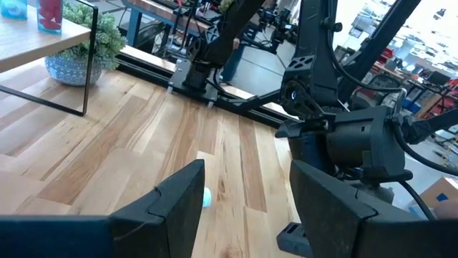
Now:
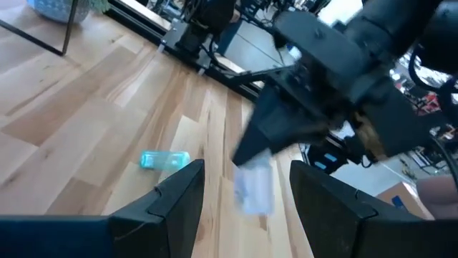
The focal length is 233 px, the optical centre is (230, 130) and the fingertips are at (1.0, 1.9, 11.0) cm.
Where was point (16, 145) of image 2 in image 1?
[52, 208]
